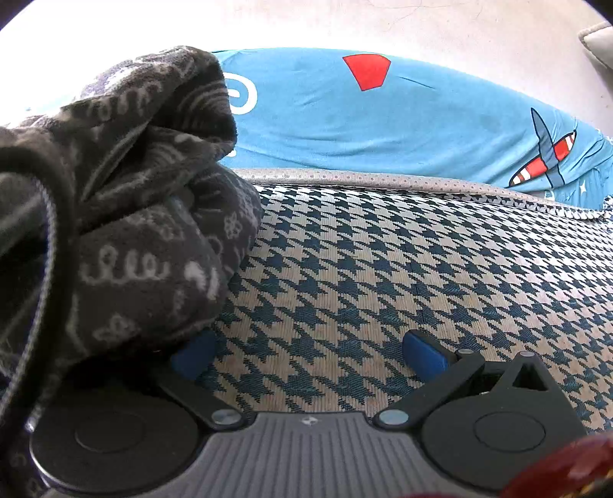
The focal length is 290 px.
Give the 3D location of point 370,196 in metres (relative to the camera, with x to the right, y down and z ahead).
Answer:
(0.061, -0.067, 0.277)

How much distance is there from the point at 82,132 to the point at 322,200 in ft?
0.72

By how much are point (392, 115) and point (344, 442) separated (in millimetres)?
335

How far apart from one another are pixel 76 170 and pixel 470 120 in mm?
392

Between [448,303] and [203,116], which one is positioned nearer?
[203,116]

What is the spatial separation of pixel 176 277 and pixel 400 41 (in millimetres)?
431

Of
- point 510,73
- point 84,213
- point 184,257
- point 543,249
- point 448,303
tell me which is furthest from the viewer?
point 510,73

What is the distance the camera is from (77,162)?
0.228 ft

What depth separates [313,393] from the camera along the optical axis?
0.391ft

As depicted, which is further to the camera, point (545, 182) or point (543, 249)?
point (545, 182)

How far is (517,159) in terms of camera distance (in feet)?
0.99

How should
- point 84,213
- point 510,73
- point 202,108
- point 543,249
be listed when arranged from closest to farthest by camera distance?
1. point 84,213
2. point 202,108
3. point 543,249
4. point 510,73

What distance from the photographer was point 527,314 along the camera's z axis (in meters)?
0.15

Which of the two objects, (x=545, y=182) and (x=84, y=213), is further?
(x=545, y=182)

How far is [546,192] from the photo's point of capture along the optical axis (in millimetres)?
311

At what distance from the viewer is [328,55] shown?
275mm

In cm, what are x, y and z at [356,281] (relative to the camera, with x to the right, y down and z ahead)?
(3.0, 1.2, 17.8)

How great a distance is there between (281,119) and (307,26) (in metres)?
0.17

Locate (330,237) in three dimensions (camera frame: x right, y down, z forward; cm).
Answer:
(1.6, -2.0, 21.7)

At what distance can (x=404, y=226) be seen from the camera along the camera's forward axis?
23.2 centimetres

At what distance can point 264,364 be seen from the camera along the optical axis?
13.1cm

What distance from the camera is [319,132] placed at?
305 millimetres

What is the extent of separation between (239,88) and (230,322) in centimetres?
27.7
